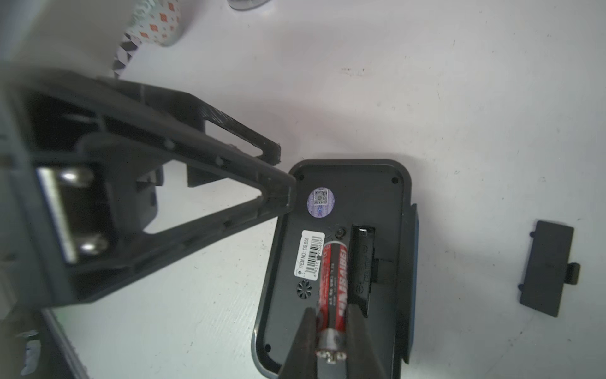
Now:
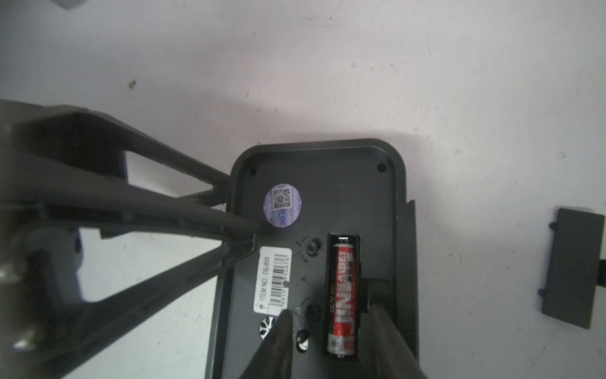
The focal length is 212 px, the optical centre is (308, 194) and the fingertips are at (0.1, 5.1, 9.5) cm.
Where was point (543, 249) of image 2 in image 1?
[523, 252]
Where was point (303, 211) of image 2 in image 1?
[335, 207]
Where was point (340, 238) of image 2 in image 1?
[361, 230]
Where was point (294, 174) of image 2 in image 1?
[331, 181]
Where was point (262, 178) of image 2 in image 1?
[307, 182]
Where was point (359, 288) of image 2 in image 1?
[372, 265]
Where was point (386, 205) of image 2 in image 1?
[396, 207]
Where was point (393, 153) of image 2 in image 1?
[403, 170]
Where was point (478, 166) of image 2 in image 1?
[473, 184]
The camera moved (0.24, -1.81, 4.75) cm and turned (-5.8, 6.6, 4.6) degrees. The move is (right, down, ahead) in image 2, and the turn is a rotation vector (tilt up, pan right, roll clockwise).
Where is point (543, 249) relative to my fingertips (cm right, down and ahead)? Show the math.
Same point in image 1: (523, 252)
Lens distortion: small
Corrected for the turn = (523, 252) rotated by (5.8, -6.6, -4.6) degrees = (478, 211)
Disparity in x = 478 − 543 = -65 px
Pixels from centre = 478 − 308 = 170 px
Depth = (focal length × move right − pixels from centre × move ahead) ÷ disparity = (212 × 0.24 − 170 × 4.75) ÷ (-65) = (50.88 − 807.5) ÷ (-65) = -756.62 ÷ (-65) = 11.6 cm
Right of the camera ≈ 12.9 cm
Down from the camera ≈ 2.8 cm
From the fingertips = (right, down, depth) − fingertips = (12.9, 2.8, 11.6) − (0.1, 5.1, 9.5) = (12.8, -2.3, 2.1) cm
Would closing now pinch that exact spot? no
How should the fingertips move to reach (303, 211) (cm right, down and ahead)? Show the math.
Same point in image 1: (335, 207)
Lens distortion: small
Corrected for the turn = (335, 207) rotated by (5.8, -6.6, -4.6) degrees = (311, 184)
Disparity in y = 184 − 211 = -27 px
Pixels from centre = 184 − 194 = -10 px
Depth = (focal length × move down − pixels from centre × move ahead) ÷ disparity = (212 × (-1.81) − (-10) × 4.75) ÷ (-27) = (-383.72 − (-47.5)) ÷ (-27) = -336.22 ÷ (-27) = 12.5 cm
Right of the camera = (x − centre x) × depth ÷ focal length = (303 − 308) × 12.5 ÷ 212 = -0.3 cm
Down from the camera = (y − centre y) × depth ÷ focal length = (211 − 194) × 12.5 ÷ 212 = 1.0 cm
From the fingertips = (right, down, depth) − fingertips = (-0.3, 1.0, 12.5) − (0.1, 5.1, 9.5) = (-0.4, -4.1, 3.0) cm
Would closing now pinch that exact spot? no
